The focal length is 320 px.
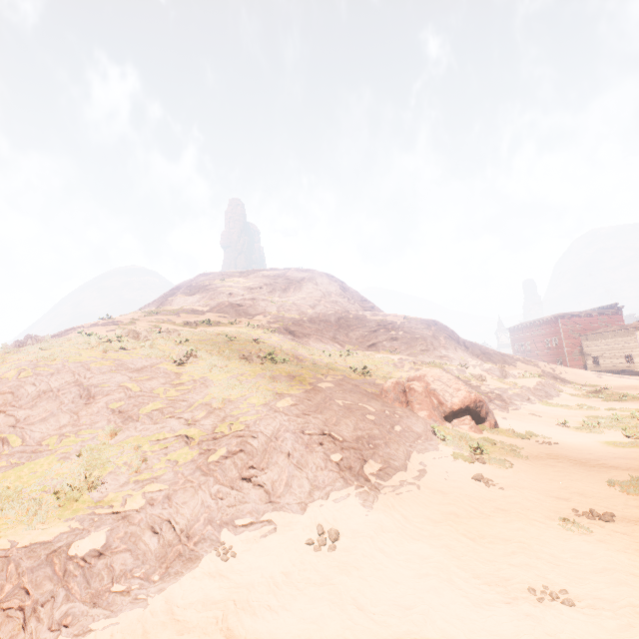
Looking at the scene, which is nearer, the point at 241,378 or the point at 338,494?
the point at 338,494

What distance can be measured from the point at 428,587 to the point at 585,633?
212cm

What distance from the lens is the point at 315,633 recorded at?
4.68 m

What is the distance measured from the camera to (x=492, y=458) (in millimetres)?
10977

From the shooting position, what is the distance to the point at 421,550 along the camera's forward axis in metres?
6.50

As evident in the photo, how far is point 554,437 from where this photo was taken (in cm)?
1436

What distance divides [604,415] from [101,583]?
25.3 metres

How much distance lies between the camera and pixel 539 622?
464cm

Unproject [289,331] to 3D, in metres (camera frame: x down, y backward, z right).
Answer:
(1.20, -30.83, -2.94)

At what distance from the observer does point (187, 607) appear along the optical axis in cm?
516

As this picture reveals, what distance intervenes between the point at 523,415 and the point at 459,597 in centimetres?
1666

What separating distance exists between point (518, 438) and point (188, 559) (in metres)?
13.6

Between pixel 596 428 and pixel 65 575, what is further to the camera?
pixel 596 428

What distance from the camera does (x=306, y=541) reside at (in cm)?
665

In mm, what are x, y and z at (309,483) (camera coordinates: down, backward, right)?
(4301, -8367, -275)

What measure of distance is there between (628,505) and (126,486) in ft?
39.5

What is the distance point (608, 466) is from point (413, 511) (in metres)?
7.85

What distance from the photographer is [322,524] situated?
7238mm

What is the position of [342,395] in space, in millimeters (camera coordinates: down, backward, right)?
(3143, -13148, 966)

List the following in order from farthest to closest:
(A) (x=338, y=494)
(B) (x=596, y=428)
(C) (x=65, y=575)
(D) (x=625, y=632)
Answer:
(B) (x=596, y=428)
(A) (x=338, y=494)
(C) (x=65, y=575)
(D) (x=625, y=632)

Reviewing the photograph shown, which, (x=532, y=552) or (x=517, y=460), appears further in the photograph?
(x=517, y=460)

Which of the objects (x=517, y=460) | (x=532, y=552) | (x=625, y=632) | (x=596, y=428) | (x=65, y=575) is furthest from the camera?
(x=596, y=428)

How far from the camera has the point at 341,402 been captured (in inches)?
490
